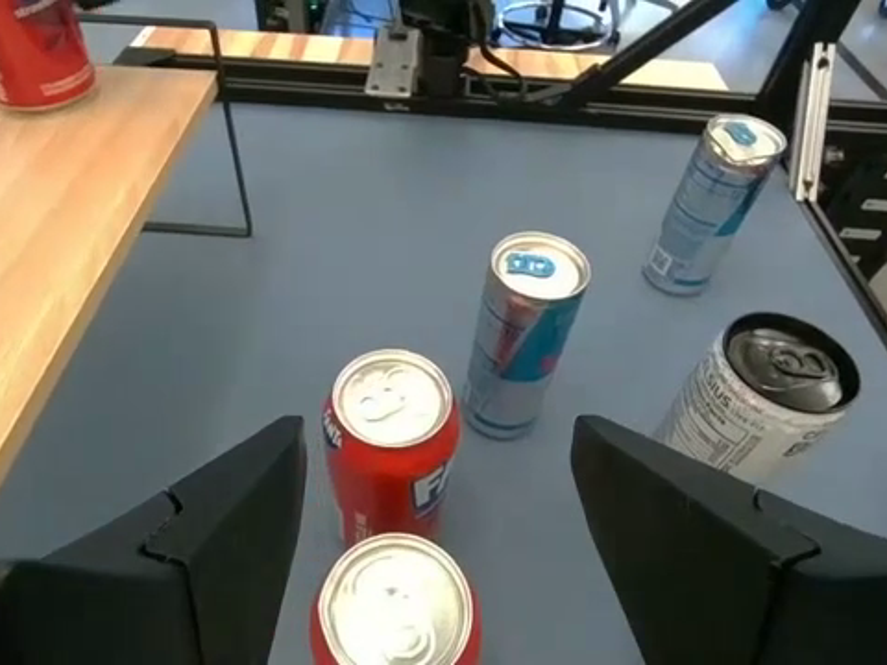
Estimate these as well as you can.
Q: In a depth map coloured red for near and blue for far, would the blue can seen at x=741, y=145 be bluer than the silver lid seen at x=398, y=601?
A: Yes.
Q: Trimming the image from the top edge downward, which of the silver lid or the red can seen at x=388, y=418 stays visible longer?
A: The silver lid.
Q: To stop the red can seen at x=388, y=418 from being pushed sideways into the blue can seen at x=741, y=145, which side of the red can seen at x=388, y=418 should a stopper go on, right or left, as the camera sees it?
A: Right.
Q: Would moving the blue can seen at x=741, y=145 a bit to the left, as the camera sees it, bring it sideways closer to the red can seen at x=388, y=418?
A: Yes.
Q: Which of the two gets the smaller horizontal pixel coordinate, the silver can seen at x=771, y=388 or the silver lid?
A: The silver lid.
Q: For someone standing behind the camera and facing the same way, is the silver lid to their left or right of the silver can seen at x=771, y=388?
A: Left.
